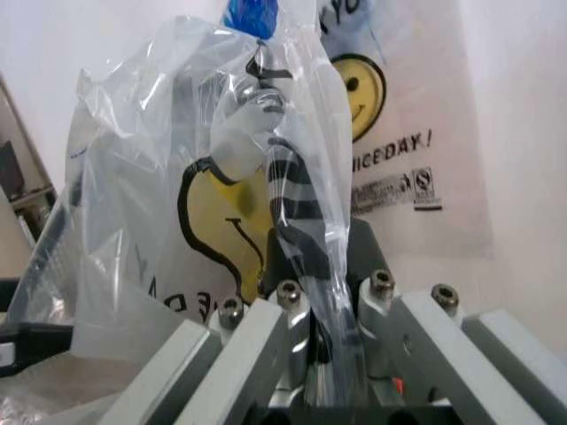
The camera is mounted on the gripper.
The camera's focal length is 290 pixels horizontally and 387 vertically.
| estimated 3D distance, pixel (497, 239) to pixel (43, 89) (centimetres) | 90.1 |
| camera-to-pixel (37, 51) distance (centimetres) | 62.2 |
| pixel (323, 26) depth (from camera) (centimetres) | 36.4 |
